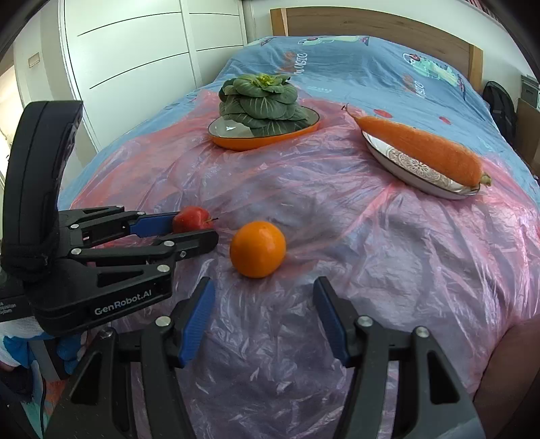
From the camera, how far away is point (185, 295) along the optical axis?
0.439 feet

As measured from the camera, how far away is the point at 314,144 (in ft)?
0.72

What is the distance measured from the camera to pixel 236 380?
3.73 inches

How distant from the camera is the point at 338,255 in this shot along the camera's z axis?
0.441 ft

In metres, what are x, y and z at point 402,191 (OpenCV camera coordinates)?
(0.132, -0.033, 0.166)

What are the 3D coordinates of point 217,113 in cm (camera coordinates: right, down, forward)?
(-9.3, -22.3, 36.2)

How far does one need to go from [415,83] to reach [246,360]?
1.03 m

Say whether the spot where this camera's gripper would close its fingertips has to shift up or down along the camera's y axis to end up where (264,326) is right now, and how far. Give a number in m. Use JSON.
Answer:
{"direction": "down", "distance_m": 0.024}

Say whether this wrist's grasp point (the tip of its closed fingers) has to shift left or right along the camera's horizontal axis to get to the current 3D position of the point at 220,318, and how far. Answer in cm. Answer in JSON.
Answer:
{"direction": "left", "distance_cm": 2.9}

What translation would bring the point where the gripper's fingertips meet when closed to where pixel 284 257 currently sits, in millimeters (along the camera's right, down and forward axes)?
(13, -14, 16)

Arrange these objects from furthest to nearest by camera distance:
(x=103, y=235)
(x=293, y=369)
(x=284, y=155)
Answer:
(x=284, y=155)
(x=103, y=235)
(x=293, y=369)

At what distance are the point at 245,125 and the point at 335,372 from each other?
0.27 metres

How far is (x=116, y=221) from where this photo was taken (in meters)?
0.14

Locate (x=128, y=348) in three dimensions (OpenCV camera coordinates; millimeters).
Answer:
(-54, 48, 59)

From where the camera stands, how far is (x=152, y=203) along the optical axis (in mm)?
196

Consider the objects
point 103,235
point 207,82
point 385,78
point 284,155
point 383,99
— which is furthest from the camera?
point 207,82

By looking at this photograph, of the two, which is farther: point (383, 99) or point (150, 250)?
point (383, 99)

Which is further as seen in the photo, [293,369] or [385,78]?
[385,78]

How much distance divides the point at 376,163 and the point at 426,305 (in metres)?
0.17

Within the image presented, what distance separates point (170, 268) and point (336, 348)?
90mm

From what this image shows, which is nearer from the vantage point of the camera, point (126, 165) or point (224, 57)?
point (126, 165)

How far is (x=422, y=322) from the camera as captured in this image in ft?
0.29

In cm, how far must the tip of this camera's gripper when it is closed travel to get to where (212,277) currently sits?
4.2

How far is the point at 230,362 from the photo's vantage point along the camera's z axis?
103 millimetres

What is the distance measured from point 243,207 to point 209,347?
0.374ft

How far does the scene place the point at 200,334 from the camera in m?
0.09

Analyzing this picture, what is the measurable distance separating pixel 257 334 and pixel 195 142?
0.915 ft
